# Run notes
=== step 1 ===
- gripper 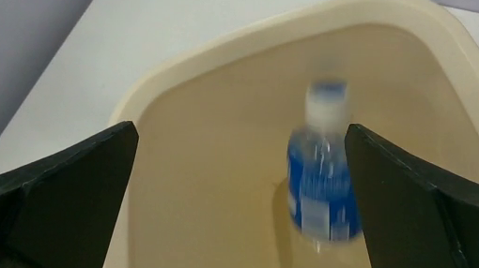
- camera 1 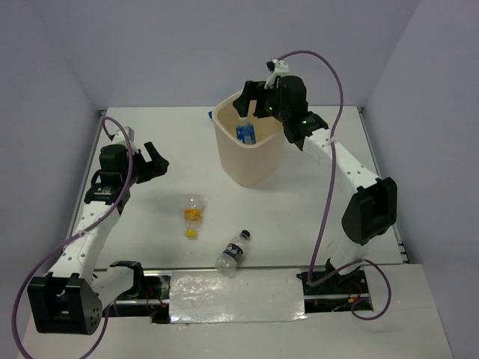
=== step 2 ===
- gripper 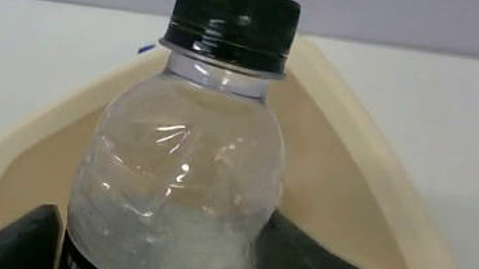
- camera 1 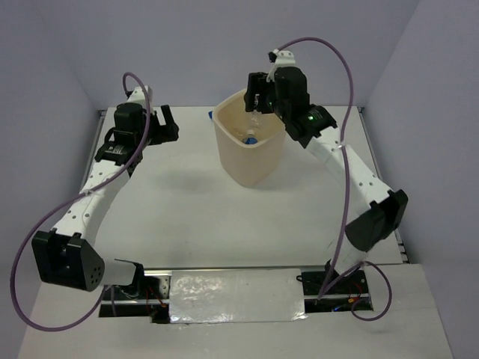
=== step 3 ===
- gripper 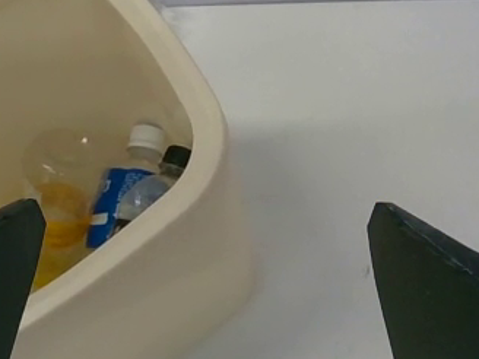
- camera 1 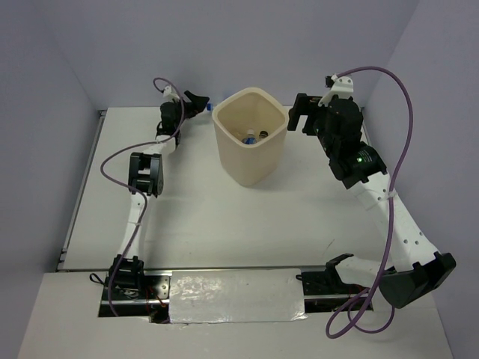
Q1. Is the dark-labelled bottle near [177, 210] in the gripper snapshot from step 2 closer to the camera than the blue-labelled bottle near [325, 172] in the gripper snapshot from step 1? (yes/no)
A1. Yes.

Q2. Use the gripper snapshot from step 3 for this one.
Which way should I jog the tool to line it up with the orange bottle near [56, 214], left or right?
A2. Left.

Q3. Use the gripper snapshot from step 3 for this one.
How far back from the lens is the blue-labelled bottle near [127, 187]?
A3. 46.5 cm.

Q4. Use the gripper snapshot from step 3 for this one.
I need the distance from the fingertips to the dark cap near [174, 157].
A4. 29.7 cm.

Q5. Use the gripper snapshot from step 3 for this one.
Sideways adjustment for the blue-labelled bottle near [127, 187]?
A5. 7.4 cm left.

